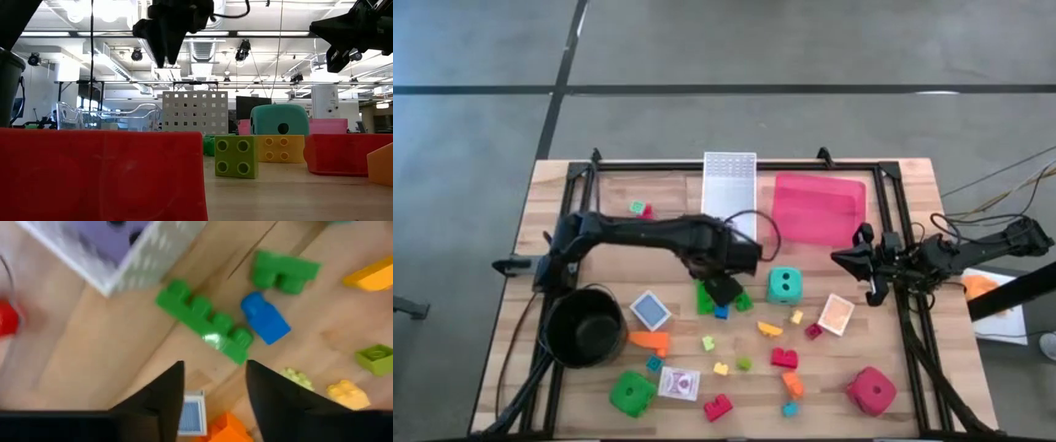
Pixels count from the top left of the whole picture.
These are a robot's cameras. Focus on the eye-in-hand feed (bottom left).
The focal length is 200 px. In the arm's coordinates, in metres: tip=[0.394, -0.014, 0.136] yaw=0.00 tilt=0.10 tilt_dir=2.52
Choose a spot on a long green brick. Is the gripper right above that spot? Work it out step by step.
Long green brick: at (204, 322)
Going straight down, the gripper lands at: (216, 318)
Gap right in the picture ≈ -0.014 m
Gap up in the picture ≈ -0.003 m
Picture right, in the arm's axes = (cos(yaw), sin(yaw)) = (cos(0.00), sin(0.00)) = (1.000, 0.000)
Picture up, in the arm's axes = (-sin(yaw), cos(yaw)) = (0.000, 1.000)
Move = gap right * picture right + gap up * picture up = -0.014 * (1.000, 0.000) + (-0.003) * (0.000, 1.000) = (-0.014, -0.003) m
Target = tip + move = (0.394, -0.014) + (-0.014, -0.003) = (0.380, -0.017) m
Length of the move = sqrt((-0.014)^2 + (-0.003)^2) = 0.014 m
Lined up (within 0.02 m)? 0.014 < 0.02, so yes
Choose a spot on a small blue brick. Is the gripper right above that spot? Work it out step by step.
Small blue brick: at (265, 318)
Going straight down, the gripper lands at: (216, 318)
Gap right in the picture ≈ 0.054 m
Gap up in the picture ≈ 0.002 m
Picture right, in the arm's axes = (cos(yaw), sin(yaw)) = (cos(0.00), sin(0.00)) = (1.000, 0.000)
Picture up, in the arm's axes = (-sin(yaw), cos(yaw)) = (0.000, 1.000)
Move = gap right * picture right + gap up * picture up = 0.054 * (1.000, 0.000) + 0.002 * (0.000, 1.000) = (0.054, 0.002) m
Target = tip + move = (0.394, -0.014) + (0.054, 0.002) = (0.448, -0.012) m
Length of the move = sqrt(0.054^2 + 0.002^2) = 0.054 m
Lined up (within 0.02 m)? 0.054 >= 0.02, so no
